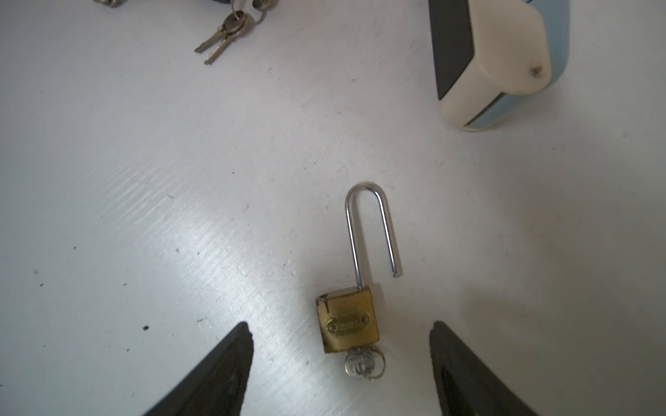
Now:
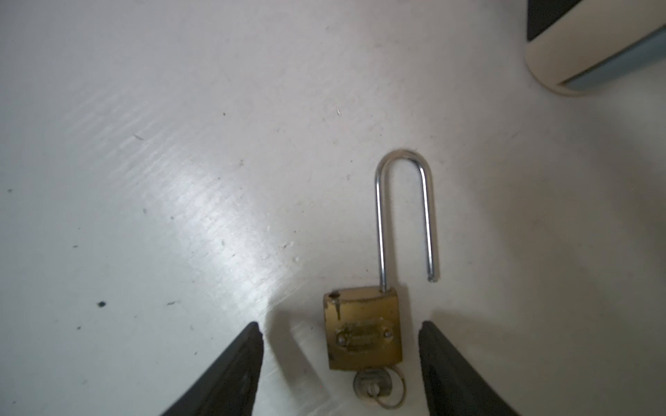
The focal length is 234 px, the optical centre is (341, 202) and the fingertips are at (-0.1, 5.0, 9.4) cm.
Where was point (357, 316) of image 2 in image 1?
[341, 309]
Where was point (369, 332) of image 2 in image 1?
[351, 319]
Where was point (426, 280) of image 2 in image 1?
[392, 277]
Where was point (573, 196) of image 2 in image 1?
[491, 201]
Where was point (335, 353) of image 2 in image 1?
[327, 339]
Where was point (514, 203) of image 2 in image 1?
[449, 211]
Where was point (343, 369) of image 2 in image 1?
[335, 351]
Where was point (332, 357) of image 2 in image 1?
[325, 344]
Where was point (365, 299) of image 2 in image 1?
[345, 294]
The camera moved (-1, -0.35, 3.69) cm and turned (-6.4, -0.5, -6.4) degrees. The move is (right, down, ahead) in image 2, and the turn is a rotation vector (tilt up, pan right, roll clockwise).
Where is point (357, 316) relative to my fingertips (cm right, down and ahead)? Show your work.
In image 1: (341, 309)
Lens distortion: small
With the camera's turn undone = (341, 309) rotated by (6.4, 0.5, 6.4) degrees = (333, 278)
Shift in y = 278 − 316 = -38 px
Pixels from centre = 278 − 202 = 76 px
Depth = (focal length × move down − pixels from centre × move ahead) ÷ shift = (234 × (-0.35) − 76 × 3.69) ÷ (-38) = (-81.9 − 280.44) ÷ (-38) = -362.34 ÷ (-38) = 9.5 cm
Right of the camera ≈ 0.6 cm
Down from the camera ≈ 4.4 cm
From the fingertips = (right, down, depth) − fingertips = (0.6, 4.4, 9.5) − (-0.1, 5.0, 9.4) = (0.7, -0.6, 0.1) cm
Between the fingers? yes
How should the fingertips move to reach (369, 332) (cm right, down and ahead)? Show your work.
In image 1: (351, 319)
Lens distortion: small
With the camera's turn undone = (351, 319) rotated by (6.4, 0.5, 6.4) degrees = (341, 288)
Shift in y = 288 − 332 = -44 px
Pixels from centre = 288 − 202 = 86 px
Depth = (focal length × move down − pixels from centre × move ahead) ÷ shift = (234 × (-0.35) − 86 × 3.69) ÷ (-44) = (-81.9 − 317.34) ÷ (-44) = -399.24 ÷ (-44) = 9.1 cm
Right of the camera ≈ 1.1 cm
Down from the camera ≈ 4.7 cm
From the fingertips = (right, down, depth) − fingertips = (1.1, 4.7, 9.1) − (-0.1, 5.0, 9.4) = (1.2, -0.3, -0.3) cm
Between the fingers? yes
